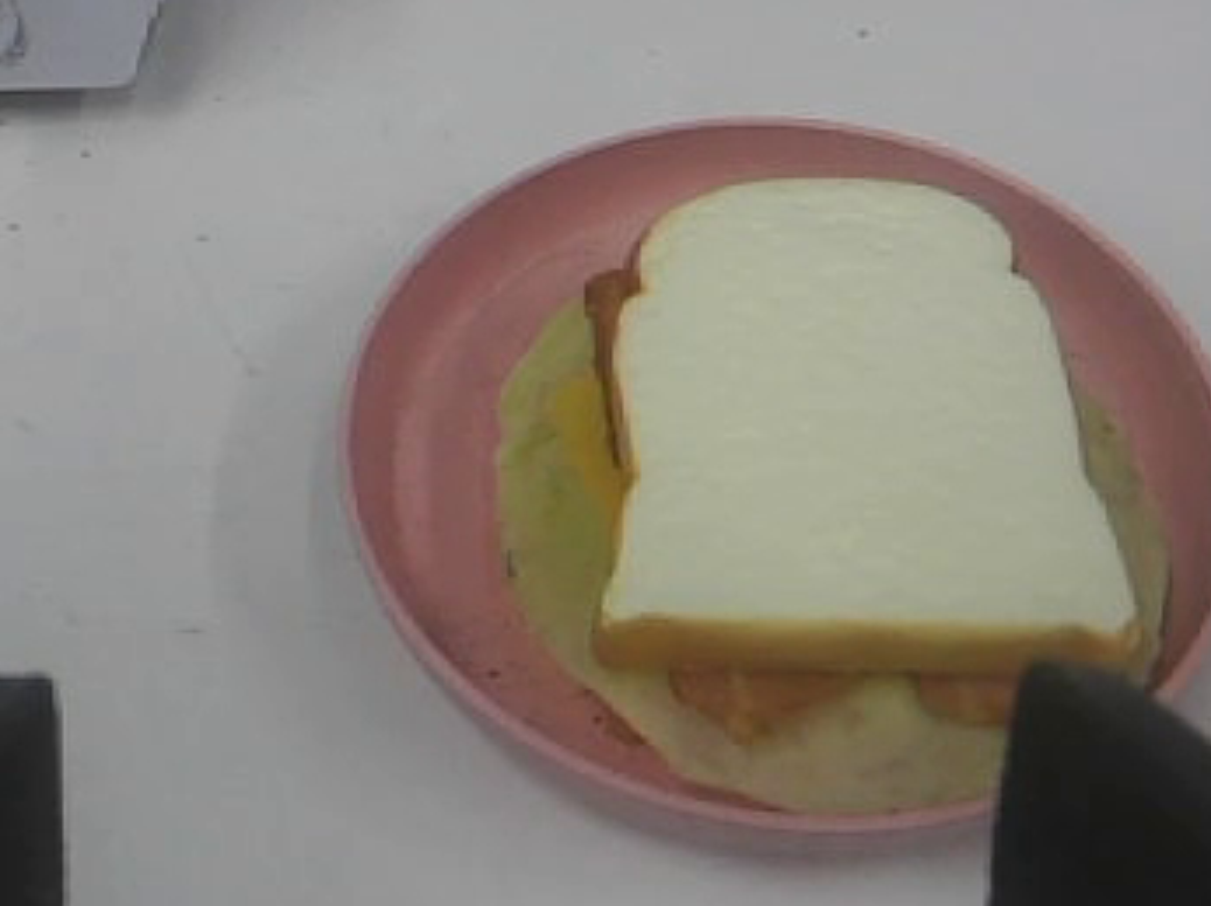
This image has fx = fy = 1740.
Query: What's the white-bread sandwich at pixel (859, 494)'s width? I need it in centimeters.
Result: 10.2cm
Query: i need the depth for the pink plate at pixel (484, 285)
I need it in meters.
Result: 0.469m
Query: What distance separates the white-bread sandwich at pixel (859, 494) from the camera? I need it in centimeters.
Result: 37.6cm
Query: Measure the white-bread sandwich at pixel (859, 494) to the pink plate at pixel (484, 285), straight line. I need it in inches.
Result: 5.3in
